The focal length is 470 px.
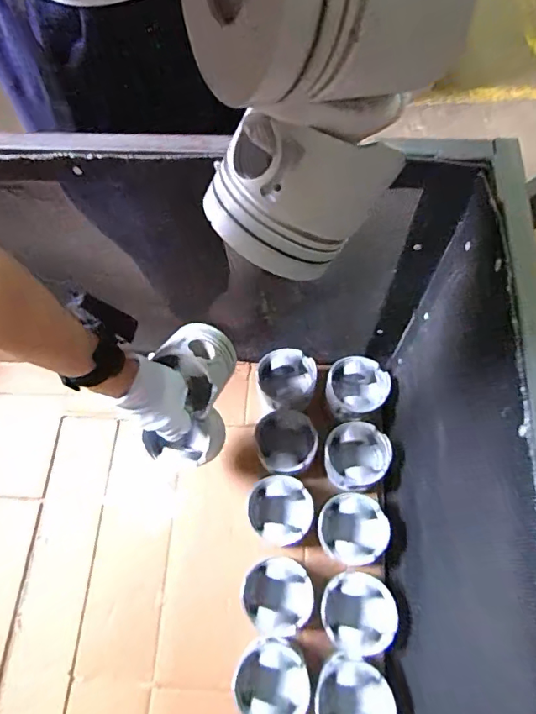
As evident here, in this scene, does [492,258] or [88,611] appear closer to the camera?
[492,258]

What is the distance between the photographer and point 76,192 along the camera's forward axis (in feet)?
1.98

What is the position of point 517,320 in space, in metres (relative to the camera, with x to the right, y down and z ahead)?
(0.180, -0.026, 0.342)

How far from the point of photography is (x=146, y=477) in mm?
755

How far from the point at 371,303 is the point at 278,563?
14.65 inches

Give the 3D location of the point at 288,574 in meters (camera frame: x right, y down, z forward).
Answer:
(0.027, 0.288, 0.623)

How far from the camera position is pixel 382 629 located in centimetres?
61.6

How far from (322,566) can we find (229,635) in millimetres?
160

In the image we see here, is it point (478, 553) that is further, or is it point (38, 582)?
point (38, 582)

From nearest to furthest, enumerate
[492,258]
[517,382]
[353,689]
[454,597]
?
[517,382] → [492,258] → [454,597] → [353,689]

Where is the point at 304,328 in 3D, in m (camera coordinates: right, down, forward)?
(0.058, -0.045, 0.753)

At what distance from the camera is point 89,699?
0.63 m

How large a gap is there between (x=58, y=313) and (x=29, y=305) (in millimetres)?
29

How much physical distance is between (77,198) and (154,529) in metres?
0.49

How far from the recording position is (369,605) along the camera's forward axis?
63.8 cm

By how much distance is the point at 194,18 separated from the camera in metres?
0.20

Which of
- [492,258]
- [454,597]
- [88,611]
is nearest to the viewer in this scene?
[492,258]

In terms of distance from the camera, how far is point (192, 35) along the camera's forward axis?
210 millimetres

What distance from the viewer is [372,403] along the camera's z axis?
28.93 inches

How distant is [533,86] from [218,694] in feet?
5.13

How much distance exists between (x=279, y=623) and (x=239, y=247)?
0.52 meters

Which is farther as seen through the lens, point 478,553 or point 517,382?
point 478,553

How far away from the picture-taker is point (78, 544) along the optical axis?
714 millimetres
